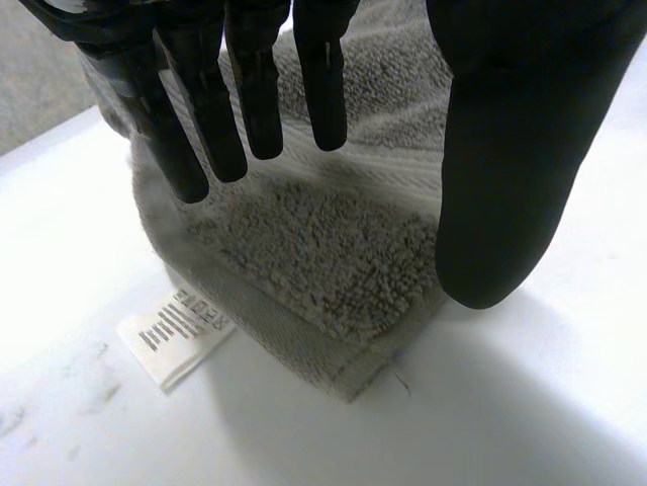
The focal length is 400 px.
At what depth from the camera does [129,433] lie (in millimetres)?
213

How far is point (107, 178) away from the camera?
0.414 metres

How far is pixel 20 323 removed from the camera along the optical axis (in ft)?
0.964

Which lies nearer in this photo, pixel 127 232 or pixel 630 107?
pixel 630 107

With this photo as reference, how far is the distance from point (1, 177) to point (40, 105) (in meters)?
0.127

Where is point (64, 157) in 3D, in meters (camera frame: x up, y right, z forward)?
(0.110, -0.323, 0.488)

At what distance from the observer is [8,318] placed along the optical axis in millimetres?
301

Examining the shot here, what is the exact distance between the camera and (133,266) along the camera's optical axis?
0.999 feet

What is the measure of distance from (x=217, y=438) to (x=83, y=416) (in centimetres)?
9.1

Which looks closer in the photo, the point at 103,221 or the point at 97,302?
the point at 97,302

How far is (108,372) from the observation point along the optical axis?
0.244 m

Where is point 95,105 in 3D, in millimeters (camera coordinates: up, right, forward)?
(211, -343, 590)

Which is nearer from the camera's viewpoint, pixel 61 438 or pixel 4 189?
pixel 61 438

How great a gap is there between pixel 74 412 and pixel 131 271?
10.5 centimetres

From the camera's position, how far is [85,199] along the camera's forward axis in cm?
39.7

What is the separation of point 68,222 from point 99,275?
108mm

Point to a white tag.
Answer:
(173, 339)

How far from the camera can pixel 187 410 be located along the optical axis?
8.35 inches
